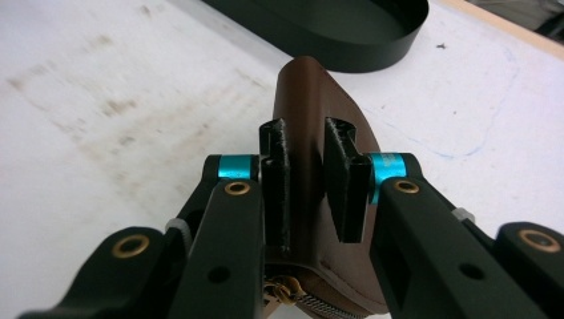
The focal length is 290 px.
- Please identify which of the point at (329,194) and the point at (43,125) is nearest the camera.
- the point at (329,194)
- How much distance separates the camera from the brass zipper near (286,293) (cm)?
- 9.5 cm
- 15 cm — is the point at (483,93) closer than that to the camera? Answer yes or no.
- no
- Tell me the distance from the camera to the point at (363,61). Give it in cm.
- 23.3 cm
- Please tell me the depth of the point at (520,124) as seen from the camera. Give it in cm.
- 23.1 cm
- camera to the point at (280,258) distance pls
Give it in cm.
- 9.1 cm
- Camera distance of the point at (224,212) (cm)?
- 6.7 cm
